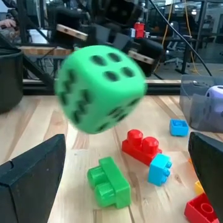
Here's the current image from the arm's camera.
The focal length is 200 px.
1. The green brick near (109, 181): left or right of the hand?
left
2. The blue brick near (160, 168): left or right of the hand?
right
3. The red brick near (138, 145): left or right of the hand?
right
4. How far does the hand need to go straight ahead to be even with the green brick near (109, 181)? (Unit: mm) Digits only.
108
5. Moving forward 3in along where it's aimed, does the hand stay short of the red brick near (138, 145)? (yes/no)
yes
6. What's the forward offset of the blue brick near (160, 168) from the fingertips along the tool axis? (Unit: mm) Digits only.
133
